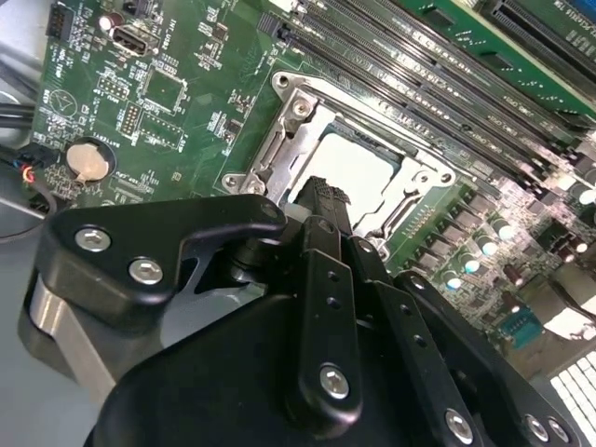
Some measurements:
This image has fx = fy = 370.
The camera's distance to the cpu @ (364, 166) comes out to 17.6 centimeters.
Point (424, 120) is at a depth of 17.1 centimeters.
The cpu @ (364, 166) and point (424, 120) are 3.4 centimeters apart.
The distance between the lens and point (575, 138) is 16.9 centimeters.
